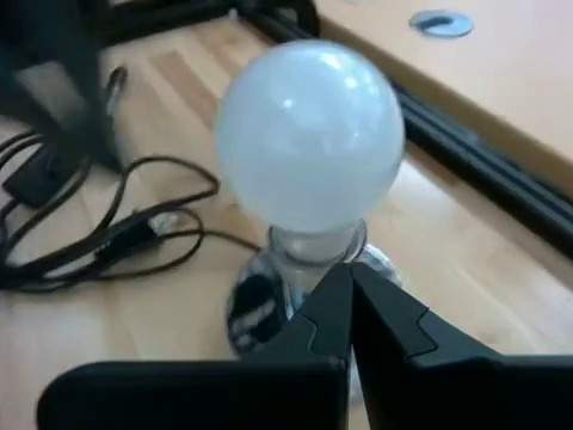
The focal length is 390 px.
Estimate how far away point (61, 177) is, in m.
0.290
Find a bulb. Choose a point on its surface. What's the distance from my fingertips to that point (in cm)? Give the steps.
Where the fingertips would meet: at (361, 280), depth ≈ 10.9 cm
Bulb: at (309, 126), depth ≈ 11.7 cm
Ahead = object depth - fingertip depth = 11.7 - 10.9 = 0.8 cm
Right of the fingertips ≈ -1.5 cm
Down from the fingertips ≈ -4.5 cm
Straight-line distance = √(ahead² + right² + down²) = √(0.8² + (-1.5)² + (-4.5)²) = 4.8 cm
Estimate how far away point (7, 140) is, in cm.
32.5
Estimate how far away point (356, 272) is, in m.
0.098
